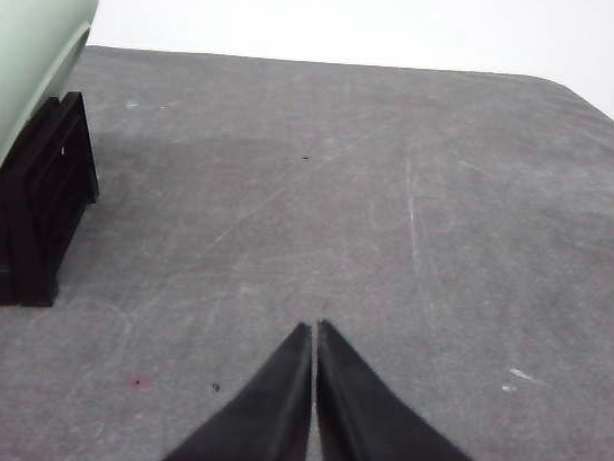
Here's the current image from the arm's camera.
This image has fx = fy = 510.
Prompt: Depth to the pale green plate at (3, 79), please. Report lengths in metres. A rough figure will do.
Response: 0.20 metres

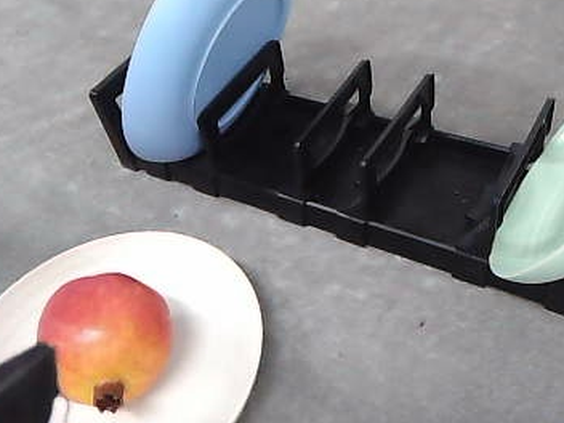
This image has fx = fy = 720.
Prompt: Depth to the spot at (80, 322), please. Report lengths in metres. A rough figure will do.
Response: 0.42 metres

